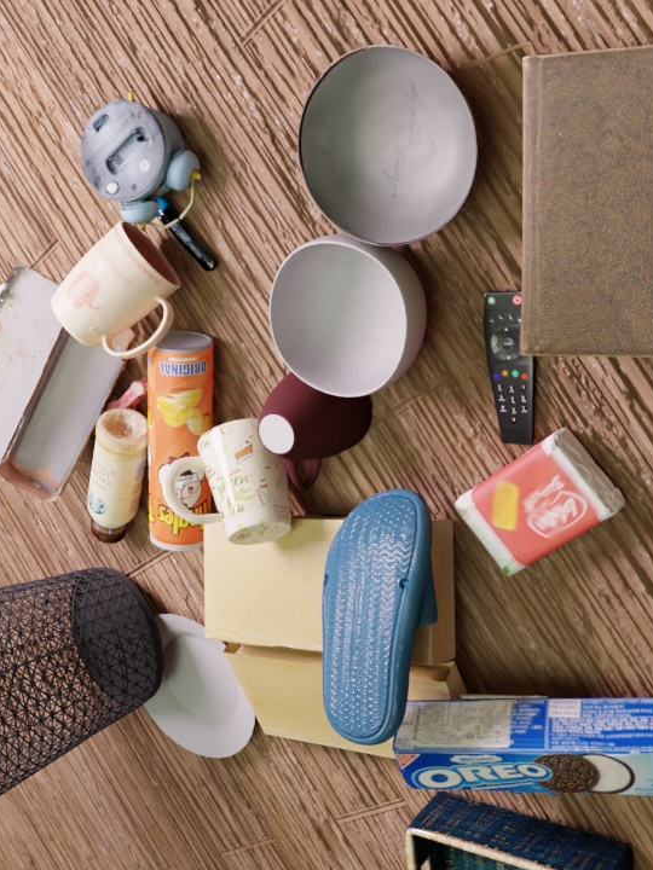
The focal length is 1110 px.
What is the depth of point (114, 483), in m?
1.134
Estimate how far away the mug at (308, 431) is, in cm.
97.7
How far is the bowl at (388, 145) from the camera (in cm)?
85.3
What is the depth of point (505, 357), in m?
0.872
